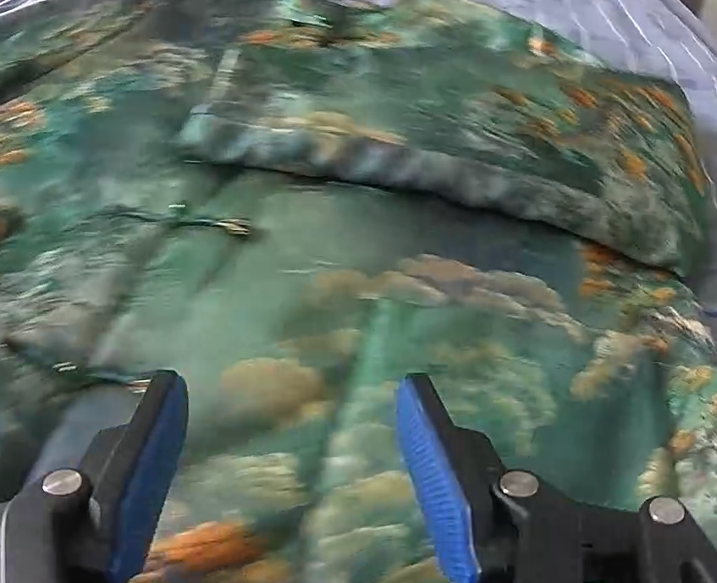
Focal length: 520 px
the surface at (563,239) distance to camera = 266 millimeters
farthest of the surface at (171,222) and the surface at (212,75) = The surface at (212,75)
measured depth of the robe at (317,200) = 268 millimeters
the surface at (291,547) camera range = 149 millimeters
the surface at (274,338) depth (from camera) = 199 millimeters
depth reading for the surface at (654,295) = 242 millimeters
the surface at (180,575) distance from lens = 140 millimeters
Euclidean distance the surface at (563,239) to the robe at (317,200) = 135 millimeters
